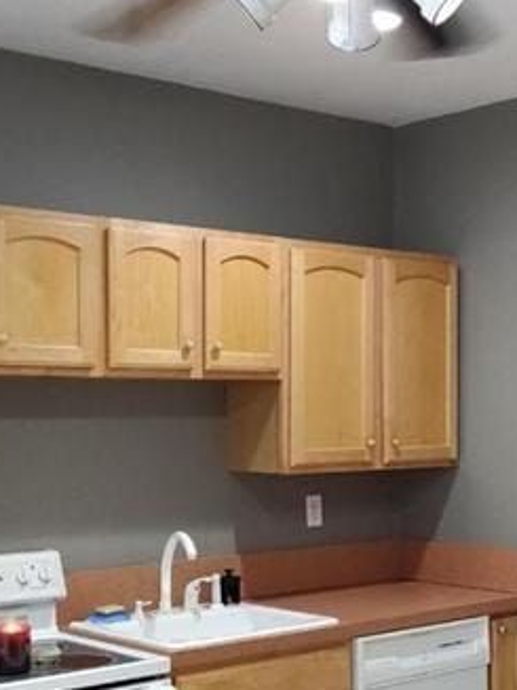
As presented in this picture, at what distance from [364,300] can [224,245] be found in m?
0.63

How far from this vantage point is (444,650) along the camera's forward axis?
4086 millimetres

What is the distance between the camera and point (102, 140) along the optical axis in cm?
409

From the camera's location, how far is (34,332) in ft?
11.7

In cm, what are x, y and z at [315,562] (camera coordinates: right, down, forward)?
(20, 78, 458)

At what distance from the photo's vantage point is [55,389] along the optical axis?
12.9 feet

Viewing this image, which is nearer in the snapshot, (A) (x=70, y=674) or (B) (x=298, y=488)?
(A) (x=70, y=674)

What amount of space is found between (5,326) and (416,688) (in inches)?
67.1

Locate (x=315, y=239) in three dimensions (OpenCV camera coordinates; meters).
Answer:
(0.21, -0.38, 4.71)

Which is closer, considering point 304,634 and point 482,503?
point 304,634

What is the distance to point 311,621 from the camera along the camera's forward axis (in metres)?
3.87

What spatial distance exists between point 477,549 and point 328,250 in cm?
122

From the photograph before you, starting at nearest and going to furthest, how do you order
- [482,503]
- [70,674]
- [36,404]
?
[70,674], [36,404], [482,503]

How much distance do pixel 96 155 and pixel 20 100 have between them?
0.30 m

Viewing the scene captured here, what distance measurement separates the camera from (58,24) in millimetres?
3632

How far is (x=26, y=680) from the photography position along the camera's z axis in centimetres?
313

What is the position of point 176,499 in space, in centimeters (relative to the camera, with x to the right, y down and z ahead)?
(-27, 50, 421)

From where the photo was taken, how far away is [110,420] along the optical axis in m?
4.06

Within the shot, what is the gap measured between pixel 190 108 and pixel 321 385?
1015 millimetres

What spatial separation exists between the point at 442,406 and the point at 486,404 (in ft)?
0.52

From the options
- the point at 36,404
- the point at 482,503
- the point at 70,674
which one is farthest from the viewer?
the point at 482,503

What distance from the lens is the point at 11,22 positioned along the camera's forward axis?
3.61 m
